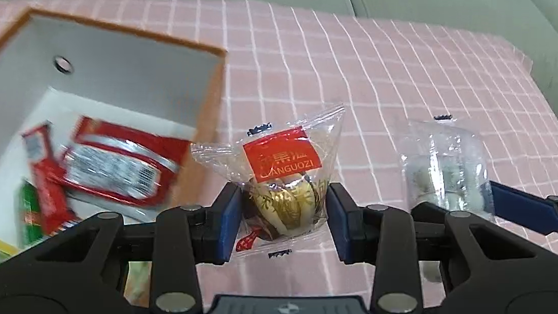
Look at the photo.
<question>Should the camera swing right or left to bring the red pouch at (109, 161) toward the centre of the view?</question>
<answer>left</answer>
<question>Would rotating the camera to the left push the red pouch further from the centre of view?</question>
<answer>no</answer>
